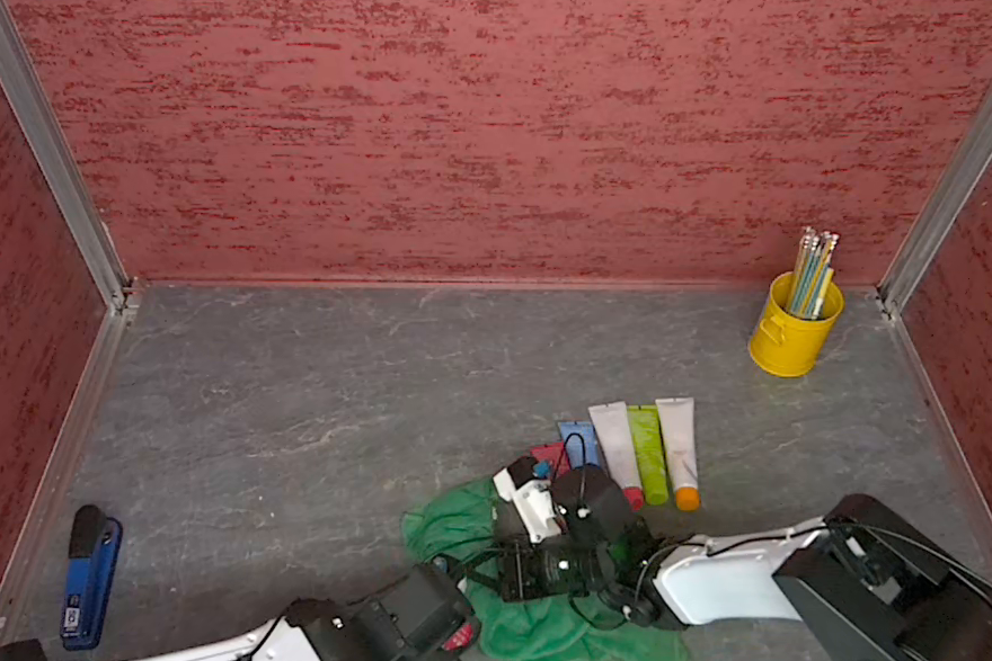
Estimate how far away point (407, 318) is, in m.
1.203
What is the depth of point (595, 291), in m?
1.244
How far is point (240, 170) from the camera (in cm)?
110.1
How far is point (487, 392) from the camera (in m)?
1.119
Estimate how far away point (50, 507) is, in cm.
104.2
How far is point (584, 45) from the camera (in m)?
0.958
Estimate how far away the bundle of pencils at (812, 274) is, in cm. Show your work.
Physical span ≈ 11.2 cm
Edge pixels: (803, 316), (821, 231)
Span in the image = sqrt((821 - 803)^2 + (316 - 231)^2) = 87 px
Focal length ≈ 820 px
Distance from the camera = focal length * physical span / span in the image = 820 * 11.2 / 87 = 105.6 cm
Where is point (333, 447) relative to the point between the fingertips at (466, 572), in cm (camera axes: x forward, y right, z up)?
13.9, -17.3, 12.6
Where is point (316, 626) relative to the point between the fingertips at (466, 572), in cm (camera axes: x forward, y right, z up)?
-30.7, -11.1, 3.8
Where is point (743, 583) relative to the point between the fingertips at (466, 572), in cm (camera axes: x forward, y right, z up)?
-31.1, 20.7, 7.1
